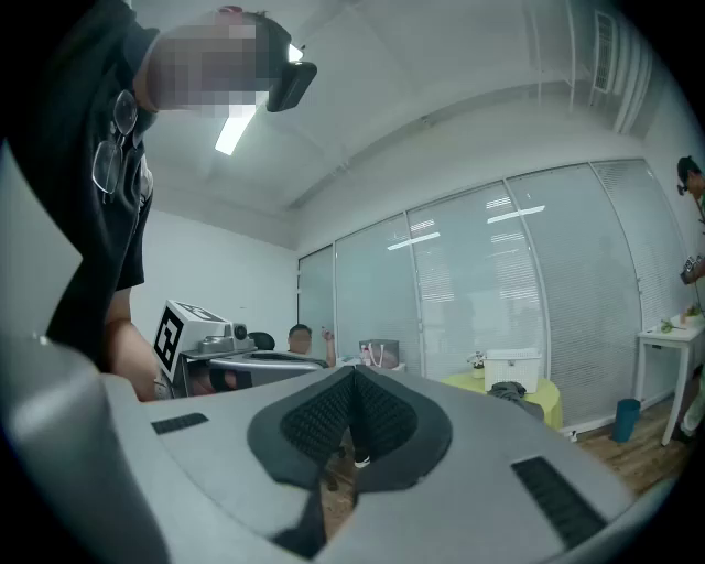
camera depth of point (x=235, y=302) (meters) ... 2.11
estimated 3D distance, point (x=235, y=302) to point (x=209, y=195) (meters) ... 1.80
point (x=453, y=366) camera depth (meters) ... 1.26
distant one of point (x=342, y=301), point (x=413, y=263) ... point (x=342, y=301)
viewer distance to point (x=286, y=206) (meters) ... 2.98
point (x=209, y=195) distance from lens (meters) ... 2.00
